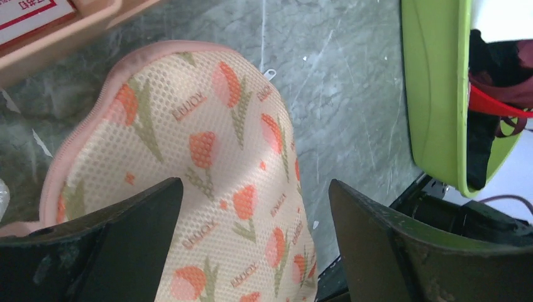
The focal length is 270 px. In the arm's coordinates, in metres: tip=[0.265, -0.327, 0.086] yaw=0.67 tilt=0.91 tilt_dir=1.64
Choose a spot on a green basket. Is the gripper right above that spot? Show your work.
Green basket: at (435, 19)
Going straight down, the gripper lands at: (232, 174)
Error right in the image ≈ 0.250 m
Error up in the image ≈ 0.136 m
Image right, in the arm's axes = (cos(yaw), sin(yaw)) = (cos(0.67), sin(0.67)) = (0.784, 0.621)
Image up, in the arm's axes = (-sin(yaw), cos(yaw)) = (-0.621, 0.784)
Move = error right * image right + error up * image up = 0.250 * (0.784, 0.621) + 0.136 * (-0.621, 0.784) = (0.112, 0.262) m
New position = tip + move = (0.265, -0.327) + (0.112, 0.262) = (0.377, -0.065) m
Length of the move = sqrt(0.112^2 + 0.262^2) = 0.285 m
Lined up (within 0.02 m)? 0.285 >= 0.02, so no
